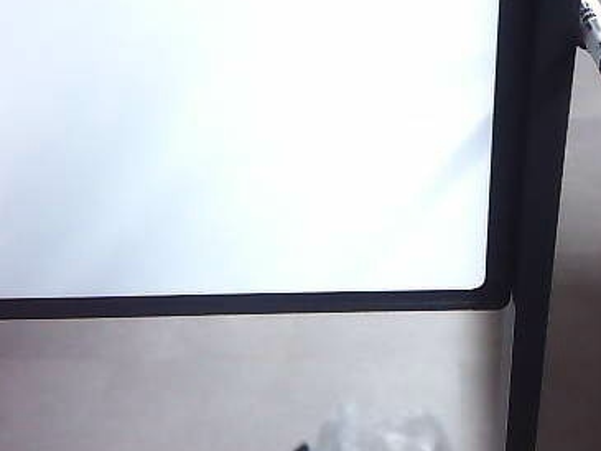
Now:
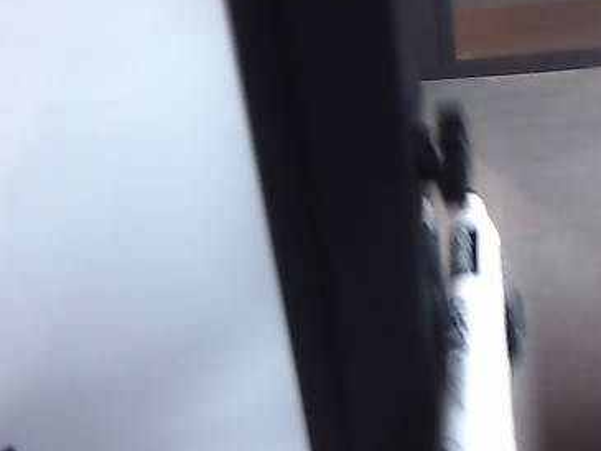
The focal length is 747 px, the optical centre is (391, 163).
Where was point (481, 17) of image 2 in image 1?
out of view
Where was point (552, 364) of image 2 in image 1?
hidden
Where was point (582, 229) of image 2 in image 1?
hidden
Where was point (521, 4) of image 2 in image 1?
out of view
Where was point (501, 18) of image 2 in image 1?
out of view
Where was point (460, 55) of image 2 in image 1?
out of view
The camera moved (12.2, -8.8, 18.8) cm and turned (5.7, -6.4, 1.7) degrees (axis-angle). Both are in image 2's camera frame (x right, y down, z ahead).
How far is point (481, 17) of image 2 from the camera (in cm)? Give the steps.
Same point in image 1: out of view, so can't triangulate
Depth by eye ~ 289.9 cm
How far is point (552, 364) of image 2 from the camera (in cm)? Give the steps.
Same point in image 1: hidden, so can't triangulate
Depth by eye ~ 147.0 cm
